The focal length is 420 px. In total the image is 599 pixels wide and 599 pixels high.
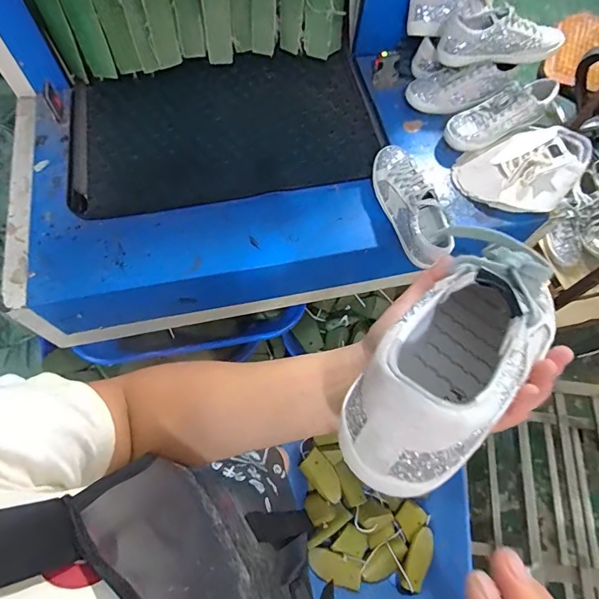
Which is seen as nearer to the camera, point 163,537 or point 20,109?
point 163,537

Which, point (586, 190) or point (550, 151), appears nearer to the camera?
point (550, 151)

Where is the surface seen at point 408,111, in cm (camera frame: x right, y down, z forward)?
(23.1, -40.1, 89.0)

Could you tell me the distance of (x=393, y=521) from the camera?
120.1 cm

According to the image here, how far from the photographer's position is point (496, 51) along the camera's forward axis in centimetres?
81.0

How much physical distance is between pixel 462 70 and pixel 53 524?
3.168 feet

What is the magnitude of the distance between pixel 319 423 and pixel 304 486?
104.6 centimetres

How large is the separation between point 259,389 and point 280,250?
1.523ft

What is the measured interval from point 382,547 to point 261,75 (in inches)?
50.71

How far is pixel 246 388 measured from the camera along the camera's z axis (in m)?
0.322

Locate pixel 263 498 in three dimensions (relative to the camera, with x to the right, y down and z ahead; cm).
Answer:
(-4.6, 25.4, 53.4)

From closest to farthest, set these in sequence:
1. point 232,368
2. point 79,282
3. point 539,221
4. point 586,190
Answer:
point 232,368, point 79,282, point 539,221, point 586,190

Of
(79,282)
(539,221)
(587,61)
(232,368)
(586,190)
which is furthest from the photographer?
(587,61)

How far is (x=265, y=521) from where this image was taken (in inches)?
19.47

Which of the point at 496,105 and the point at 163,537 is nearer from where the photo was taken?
the point at 163,537

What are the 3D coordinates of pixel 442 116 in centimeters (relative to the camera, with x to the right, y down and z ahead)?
(30.0, -38.3, 87.5)

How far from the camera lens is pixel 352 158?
884 millimetres

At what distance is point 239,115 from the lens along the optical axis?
904mm

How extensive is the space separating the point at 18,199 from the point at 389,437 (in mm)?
857

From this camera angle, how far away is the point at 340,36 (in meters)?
0.911

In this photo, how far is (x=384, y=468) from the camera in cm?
20.6

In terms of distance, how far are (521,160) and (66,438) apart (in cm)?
85.3

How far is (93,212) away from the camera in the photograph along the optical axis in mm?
793
